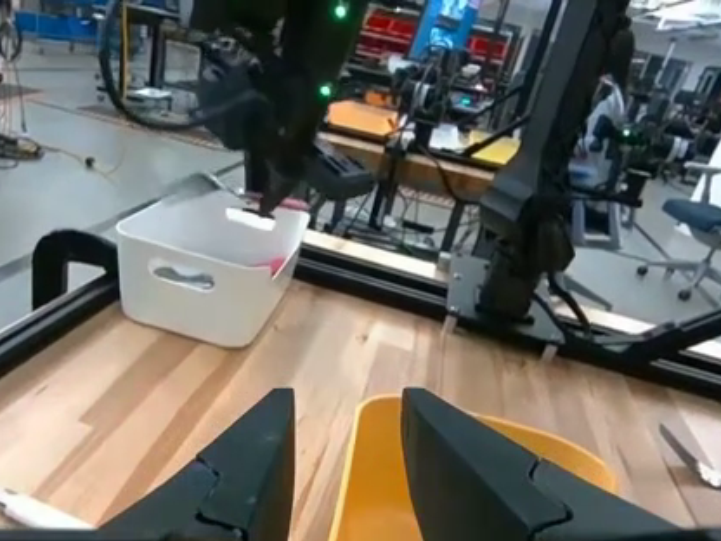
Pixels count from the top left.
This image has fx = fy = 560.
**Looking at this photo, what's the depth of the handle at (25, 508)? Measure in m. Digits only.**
0.299

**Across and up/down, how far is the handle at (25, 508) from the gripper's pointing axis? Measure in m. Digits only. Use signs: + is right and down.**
(-0.160, 0.143)

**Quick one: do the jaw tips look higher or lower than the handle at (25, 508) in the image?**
higher

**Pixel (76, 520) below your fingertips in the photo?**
yes

